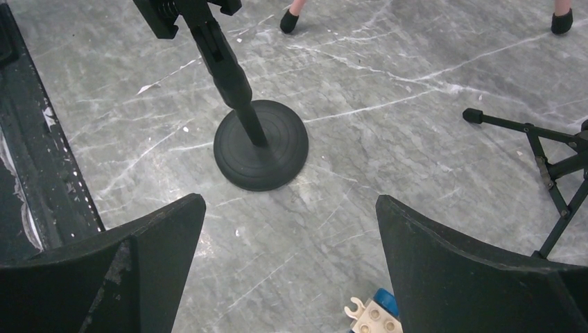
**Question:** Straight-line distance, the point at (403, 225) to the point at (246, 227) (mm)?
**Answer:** Roughly 243 mm in a straight line.

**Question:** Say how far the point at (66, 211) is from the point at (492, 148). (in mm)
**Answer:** My estimate is 494 mm.

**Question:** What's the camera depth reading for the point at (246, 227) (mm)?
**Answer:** Around 327 mm.

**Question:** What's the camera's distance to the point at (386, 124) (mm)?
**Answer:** The camera is 354 mm from the point at (386, 124).

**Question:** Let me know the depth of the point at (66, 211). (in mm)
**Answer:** About 345 mm.

